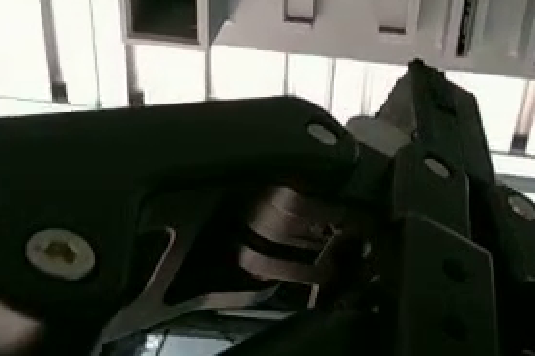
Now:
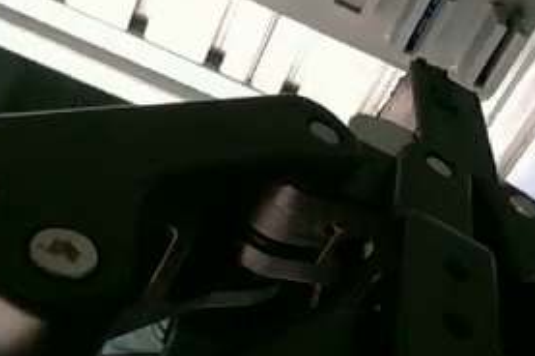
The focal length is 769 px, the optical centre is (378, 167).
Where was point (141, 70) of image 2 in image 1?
hidden
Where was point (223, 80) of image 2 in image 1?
hidden
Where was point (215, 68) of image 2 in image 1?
hidden
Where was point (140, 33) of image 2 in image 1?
hidden
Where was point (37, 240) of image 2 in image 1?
on the gripper
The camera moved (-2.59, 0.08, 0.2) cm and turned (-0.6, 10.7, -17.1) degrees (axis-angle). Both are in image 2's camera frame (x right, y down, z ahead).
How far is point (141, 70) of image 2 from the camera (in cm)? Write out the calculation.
In image 1: hidden, so can't triangulate
Estimated depth ≈ 38.9 cm
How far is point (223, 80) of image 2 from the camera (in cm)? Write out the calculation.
In image 1: hidden, so can't triangulate
Estimated depth ≈ 38.6 cm
